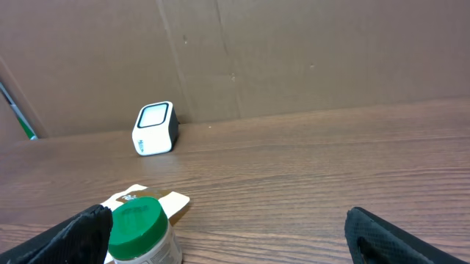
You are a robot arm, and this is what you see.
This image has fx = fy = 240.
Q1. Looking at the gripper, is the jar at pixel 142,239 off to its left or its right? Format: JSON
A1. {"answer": "left"}

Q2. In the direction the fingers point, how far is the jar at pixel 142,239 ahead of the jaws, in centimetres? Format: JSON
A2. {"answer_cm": 9.6}

